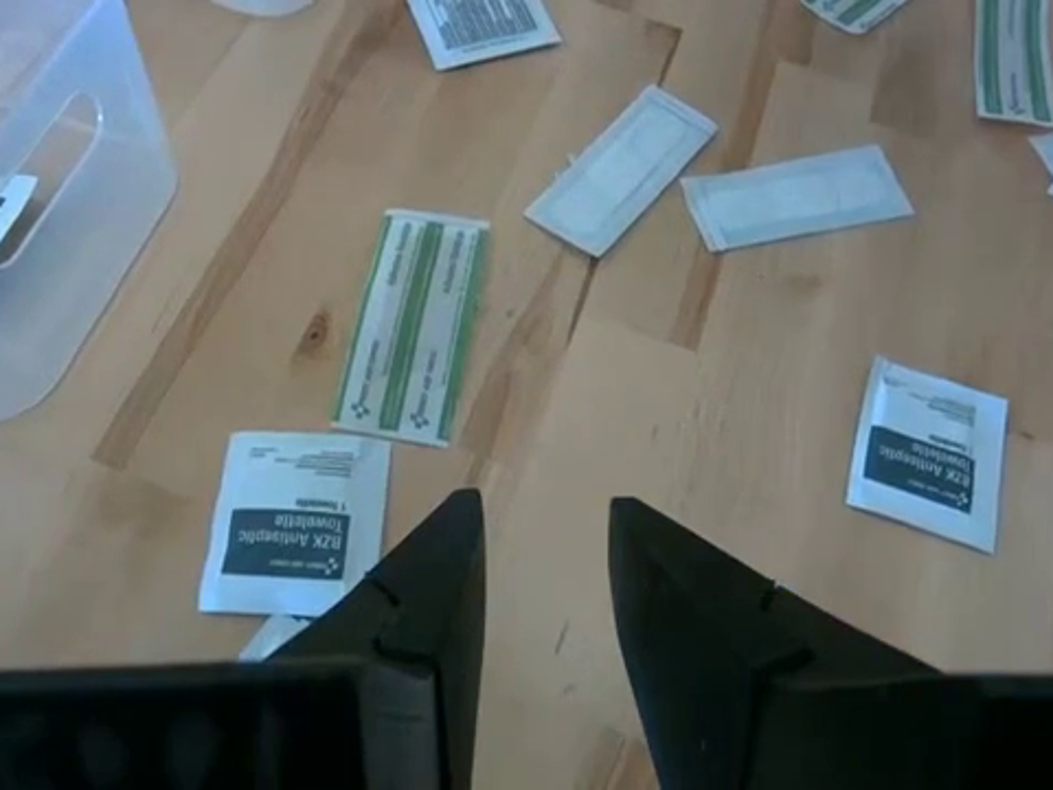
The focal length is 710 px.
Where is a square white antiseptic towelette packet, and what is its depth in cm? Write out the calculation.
Location: (931, 435)
Opposite edges: (858, 430), (1002, 478)
Size in the image = √((1002 - 858)² + (478 - 430)²) = 152 px
Actual size ≈ 5.0 cm
Distance = focal length × actual size / size in the image = 710 × 5.0 / 152 = 23.4 cm
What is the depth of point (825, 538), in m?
0.228
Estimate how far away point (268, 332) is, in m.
0.246
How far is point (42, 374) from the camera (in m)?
0.228
